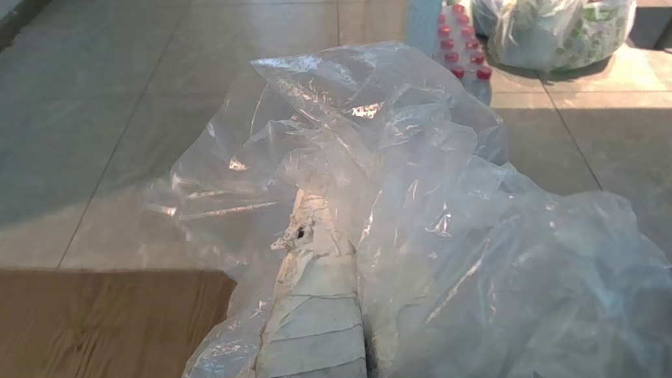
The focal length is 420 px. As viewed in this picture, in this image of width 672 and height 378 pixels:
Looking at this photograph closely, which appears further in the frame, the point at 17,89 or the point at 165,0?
the point at 165,0

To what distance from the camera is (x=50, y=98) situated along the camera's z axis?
1.254 metres

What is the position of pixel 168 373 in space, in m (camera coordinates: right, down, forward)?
(-0.297, 0.326, 0.712)

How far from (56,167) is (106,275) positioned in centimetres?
40.4

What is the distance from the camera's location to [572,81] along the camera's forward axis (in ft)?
4.457

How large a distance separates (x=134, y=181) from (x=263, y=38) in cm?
73.6

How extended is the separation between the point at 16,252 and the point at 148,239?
29.0 cm

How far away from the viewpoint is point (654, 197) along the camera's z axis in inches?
40.58

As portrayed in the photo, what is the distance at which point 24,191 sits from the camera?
39.04 inches

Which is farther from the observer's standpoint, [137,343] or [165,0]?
[165,0]

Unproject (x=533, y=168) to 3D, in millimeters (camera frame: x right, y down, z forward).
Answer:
(483, -50, 1070)

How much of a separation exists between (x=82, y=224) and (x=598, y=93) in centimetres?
146.7

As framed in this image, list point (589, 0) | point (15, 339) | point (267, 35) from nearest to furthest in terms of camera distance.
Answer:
point (15, 339), point (589, 0), point (267, 35)

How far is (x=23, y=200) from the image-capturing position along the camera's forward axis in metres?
0.975

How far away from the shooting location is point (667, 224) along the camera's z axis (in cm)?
97.2

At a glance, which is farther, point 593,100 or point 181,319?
point 593,100

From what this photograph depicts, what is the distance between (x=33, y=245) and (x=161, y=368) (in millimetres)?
446

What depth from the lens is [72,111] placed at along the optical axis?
1.209m

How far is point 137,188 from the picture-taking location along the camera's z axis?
100.8 centimetres

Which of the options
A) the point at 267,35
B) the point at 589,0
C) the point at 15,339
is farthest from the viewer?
the point at 267,35

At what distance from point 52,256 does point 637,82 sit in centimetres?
168.2

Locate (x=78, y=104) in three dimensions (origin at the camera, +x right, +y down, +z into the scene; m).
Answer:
(-0.784, -0.258, 1.234)

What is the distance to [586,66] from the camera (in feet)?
4.654
